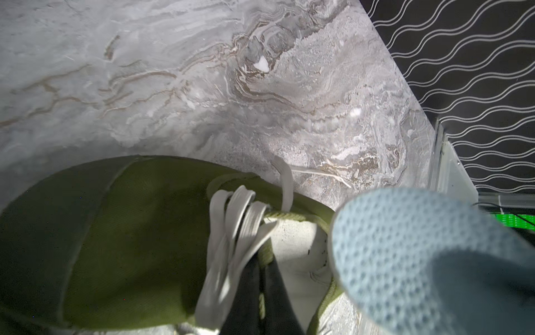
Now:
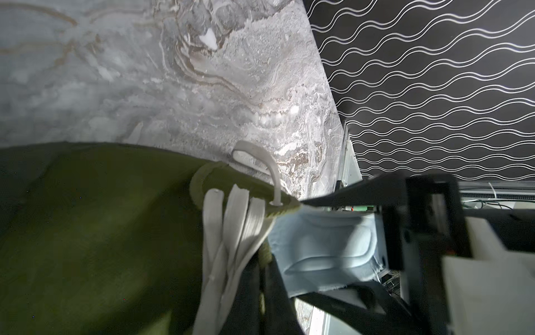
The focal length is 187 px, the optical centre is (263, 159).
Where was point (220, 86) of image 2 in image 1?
[272, 100]
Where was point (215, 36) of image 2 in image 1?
[267, 61]
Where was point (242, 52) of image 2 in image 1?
[292, 68]
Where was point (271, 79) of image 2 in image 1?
[324, 86]
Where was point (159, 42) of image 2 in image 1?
[224, 76]
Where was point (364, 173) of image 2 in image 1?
[479, 185]
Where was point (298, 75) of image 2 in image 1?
[359, 76]
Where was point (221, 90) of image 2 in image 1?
[274, 103]
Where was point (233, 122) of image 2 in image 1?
[285, 130]
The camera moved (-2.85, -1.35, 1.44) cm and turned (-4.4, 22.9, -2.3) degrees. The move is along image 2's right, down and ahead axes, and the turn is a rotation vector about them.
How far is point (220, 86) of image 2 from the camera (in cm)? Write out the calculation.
In image 1: (272, 100)
Lens distortion: small
Without the rotation = (272, 100) rotated by (4.4, -22.9, 2.3) degrees = (197, 78)
Parallax in x = 197 - 220 = -23 px
Pixels from centre = 197 - 263 = -66 px
Depth = (focal length * move right - pixels from centre * move ahead) / parallax = (187 * (-2.85) - (-66) * 1.44) / (-23) = (-532.95 - (-95.04)) / (-23) = -437.91 / (-23) = 19.0 cm
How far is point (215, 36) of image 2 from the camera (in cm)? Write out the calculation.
In image 1: (267, 61)
Lens distortion: small, but non-square pixels can throw off triangulation
Depth ~ 18.5 cm
